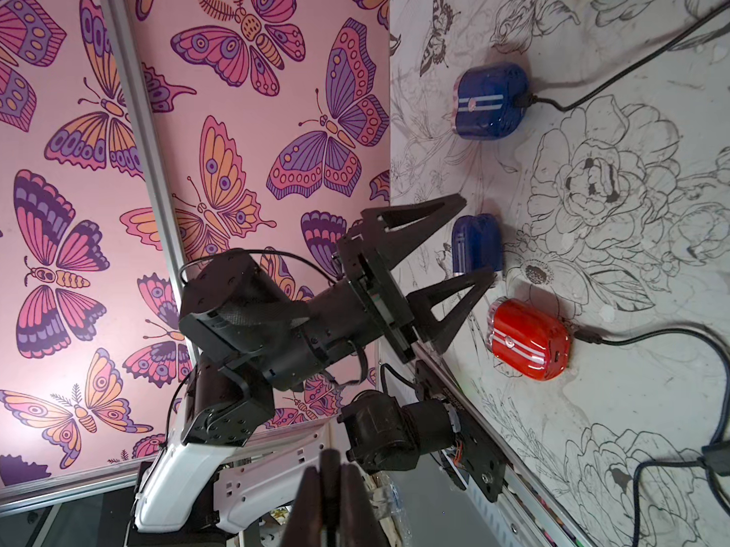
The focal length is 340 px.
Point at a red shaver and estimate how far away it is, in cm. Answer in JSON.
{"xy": [531, 339], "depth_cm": 27.5}
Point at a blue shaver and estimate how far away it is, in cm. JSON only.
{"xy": [489, 101], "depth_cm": 28.0}
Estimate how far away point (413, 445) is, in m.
0.43
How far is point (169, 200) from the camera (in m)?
0.57
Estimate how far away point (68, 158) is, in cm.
54.7
